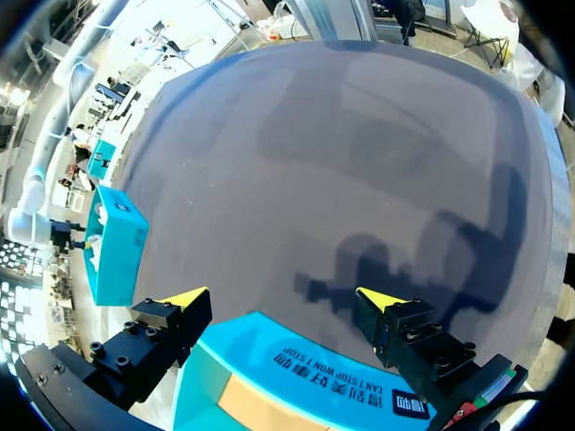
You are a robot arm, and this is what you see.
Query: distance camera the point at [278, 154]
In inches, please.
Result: 13.6
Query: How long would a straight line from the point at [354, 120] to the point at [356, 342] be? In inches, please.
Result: 13.7
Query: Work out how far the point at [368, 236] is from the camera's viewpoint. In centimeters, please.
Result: 25.8
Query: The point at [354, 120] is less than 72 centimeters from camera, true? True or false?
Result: True
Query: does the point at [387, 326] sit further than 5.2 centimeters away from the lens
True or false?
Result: True
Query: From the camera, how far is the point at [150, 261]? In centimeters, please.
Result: 44.3
